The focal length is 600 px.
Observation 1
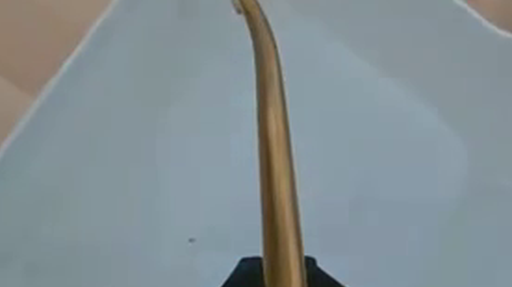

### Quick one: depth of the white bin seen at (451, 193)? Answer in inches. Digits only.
8.7

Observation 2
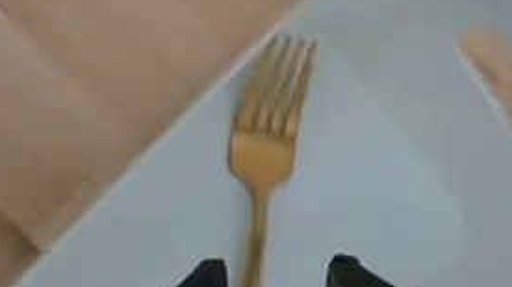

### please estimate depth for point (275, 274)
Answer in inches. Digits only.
8.5

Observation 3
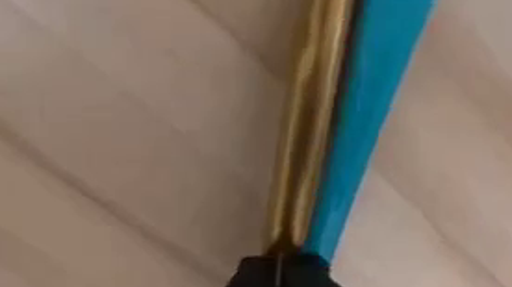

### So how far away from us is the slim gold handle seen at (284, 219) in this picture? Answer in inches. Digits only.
4.4

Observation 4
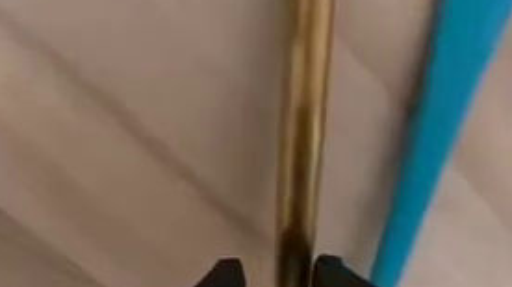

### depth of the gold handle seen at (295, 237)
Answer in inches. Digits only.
4.5

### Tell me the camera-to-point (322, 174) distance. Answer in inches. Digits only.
4.8

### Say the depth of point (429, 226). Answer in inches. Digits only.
5.0

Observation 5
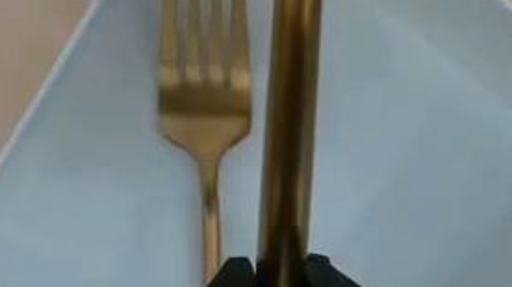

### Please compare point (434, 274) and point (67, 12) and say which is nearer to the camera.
point (67, 12)

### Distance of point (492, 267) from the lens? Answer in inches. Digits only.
7.5

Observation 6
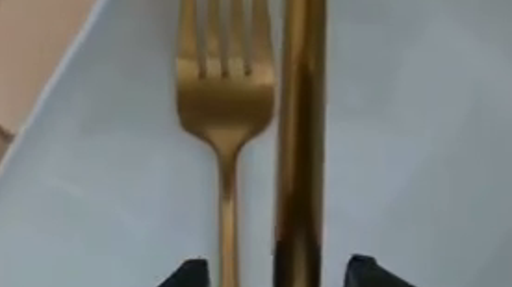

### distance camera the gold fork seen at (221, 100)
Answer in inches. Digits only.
5.6

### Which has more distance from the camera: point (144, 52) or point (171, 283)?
point (144, 52)

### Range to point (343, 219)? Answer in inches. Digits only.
6.7

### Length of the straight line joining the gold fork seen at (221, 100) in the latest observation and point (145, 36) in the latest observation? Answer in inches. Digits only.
1.0

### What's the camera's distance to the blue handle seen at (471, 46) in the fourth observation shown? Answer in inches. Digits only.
4.7

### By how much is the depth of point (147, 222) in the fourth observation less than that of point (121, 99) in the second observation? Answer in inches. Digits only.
3.3

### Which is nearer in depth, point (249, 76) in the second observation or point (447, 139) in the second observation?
point (249, 76) in the second observation

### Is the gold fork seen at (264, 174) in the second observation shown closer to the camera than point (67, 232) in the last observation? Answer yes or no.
no

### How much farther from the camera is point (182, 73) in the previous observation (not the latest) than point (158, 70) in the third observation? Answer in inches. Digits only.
1.8

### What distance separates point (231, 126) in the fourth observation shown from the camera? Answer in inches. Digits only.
4.5

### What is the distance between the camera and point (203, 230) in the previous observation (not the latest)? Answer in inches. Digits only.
6.6

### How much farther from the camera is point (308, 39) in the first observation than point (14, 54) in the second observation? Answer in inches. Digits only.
1.2

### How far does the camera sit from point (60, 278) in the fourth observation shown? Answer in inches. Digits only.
4.5

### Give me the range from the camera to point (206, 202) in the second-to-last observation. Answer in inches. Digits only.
6.4

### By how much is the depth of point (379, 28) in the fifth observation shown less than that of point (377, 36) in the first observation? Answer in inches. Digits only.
2.5

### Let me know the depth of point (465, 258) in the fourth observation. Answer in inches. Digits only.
5.2

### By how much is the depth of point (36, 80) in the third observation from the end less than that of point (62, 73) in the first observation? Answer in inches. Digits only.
3.3

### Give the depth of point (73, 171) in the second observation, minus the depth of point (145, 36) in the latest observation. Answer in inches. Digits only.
1.7

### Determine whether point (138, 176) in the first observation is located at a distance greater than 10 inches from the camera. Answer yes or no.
no

